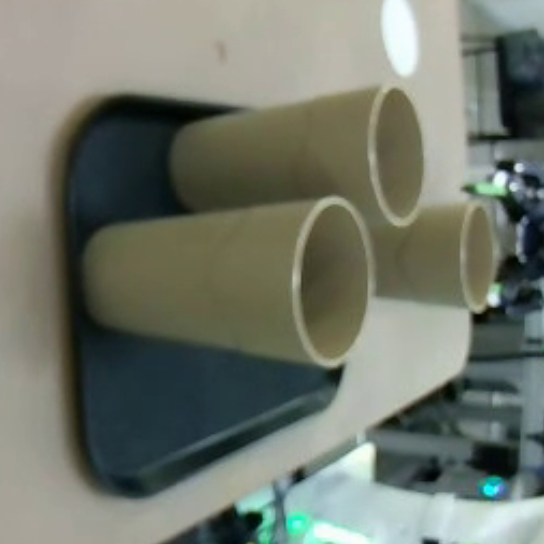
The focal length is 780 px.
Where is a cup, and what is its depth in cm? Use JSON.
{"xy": [269, 280], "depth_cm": 37.2}
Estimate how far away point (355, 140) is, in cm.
43.1
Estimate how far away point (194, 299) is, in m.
0.408
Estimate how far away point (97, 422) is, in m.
0.487
